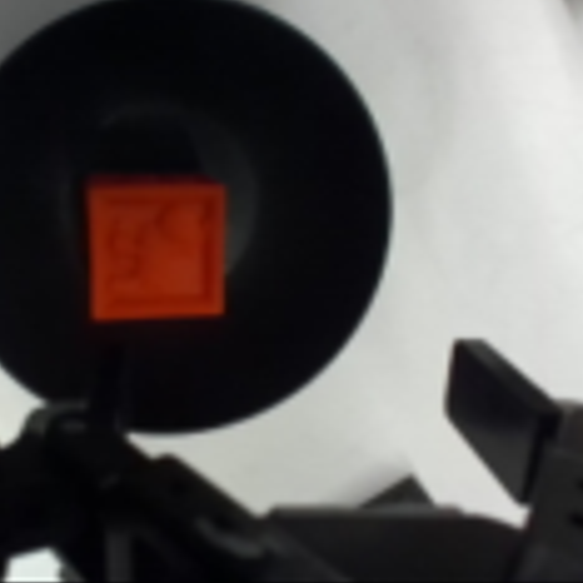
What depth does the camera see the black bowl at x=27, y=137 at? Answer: Its depth is about 24.1 cm.
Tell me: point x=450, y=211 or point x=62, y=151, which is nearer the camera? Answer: Point x=62, y=151 is in front.
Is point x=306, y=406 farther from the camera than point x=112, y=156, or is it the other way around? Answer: Point x=306, y=406 is deeper.
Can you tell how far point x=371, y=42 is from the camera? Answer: Somewhere near 28.8 cm.
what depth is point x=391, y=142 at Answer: 30.4 cm or so.
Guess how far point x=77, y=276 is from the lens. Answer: Maybe 28.0 cm.
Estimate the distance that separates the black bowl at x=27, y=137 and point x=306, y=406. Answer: About 19.8 cm.
